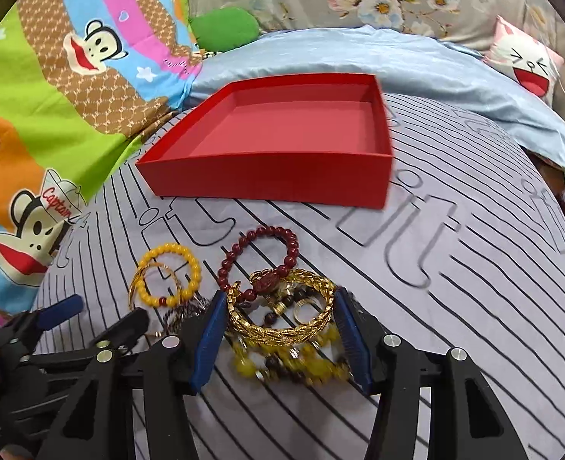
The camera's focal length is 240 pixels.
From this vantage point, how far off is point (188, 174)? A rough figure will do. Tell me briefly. Point (188, 174) sits about 202 mm away.
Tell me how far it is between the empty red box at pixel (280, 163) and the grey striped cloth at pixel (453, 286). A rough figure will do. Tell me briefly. Around 150 mm, point to point.
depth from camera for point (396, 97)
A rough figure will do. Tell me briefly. Roughly 321 mm.
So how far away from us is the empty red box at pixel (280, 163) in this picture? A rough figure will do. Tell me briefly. I'd estimate 166 mm.
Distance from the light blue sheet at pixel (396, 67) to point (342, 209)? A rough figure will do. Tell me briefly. It comes to 419 mm.
